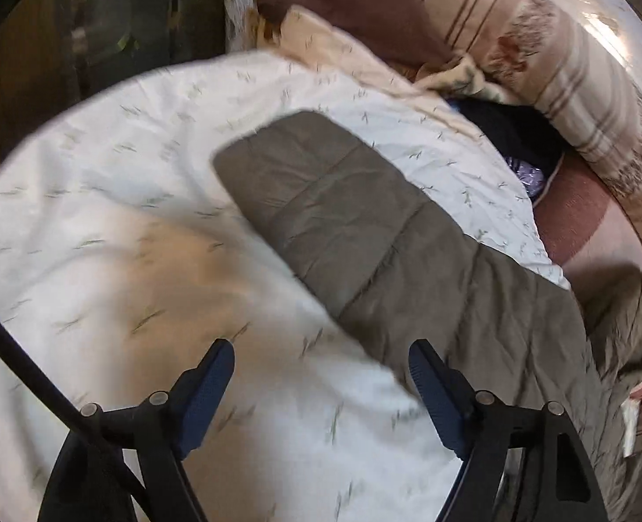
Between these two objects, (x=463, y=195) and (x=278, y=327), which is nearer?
(x=278, y=327)

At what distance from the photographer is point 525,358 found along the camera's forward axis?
15.1 centimetres

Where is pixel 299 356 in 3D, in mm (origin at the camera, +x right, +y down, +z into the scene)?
(-12, 53, 145)

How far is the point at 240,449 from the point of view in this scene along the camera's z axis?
0.11 meters

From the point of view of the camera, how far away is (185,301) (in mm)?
137

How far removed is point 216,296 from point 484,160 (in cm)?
37.7

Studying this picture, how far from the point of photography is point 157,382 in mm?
112

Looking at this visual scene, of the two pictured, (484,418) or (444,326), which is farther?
(444,326)

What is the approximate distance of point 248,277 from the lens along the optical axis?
156mm

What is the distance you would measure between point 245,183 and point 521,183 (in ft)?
1.35

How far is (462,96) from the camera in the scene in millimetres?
342

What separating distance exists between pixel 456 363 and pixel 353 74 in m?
0.35

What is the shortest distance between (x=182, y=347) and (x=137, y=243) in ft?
0.23

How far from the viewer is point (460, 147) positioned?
0.31 meters

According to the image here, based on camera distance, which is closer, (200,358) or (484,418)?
(484,418)

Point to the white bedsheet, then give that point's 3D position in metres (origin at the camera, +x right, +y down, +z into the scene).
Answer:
[105, 222], at (-0.141, -0.026, 0.134)

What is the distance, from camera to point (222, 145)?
20.3 centimetres

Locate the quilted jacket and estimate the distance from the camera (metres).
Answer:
(337, 214), 0.184 metres

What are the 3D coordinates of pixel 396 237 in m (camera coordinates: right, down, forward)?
(0.054, -0.017, 0.189)
